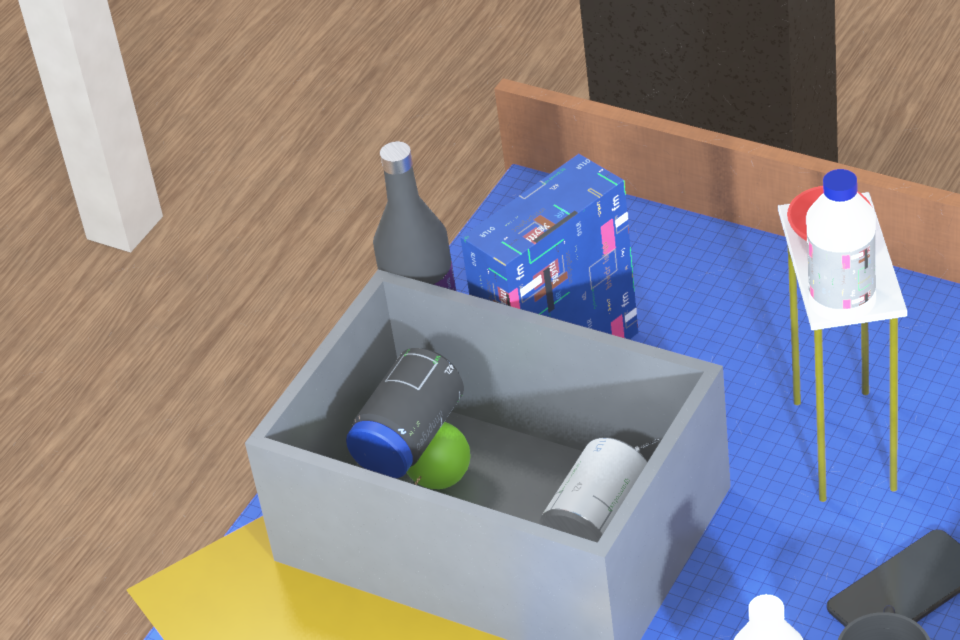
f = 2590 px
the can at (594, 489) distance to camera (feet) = 8.2
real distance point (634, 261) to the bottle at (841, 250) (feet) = 1.8
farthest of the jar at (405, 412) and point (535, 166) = point (535, 166)
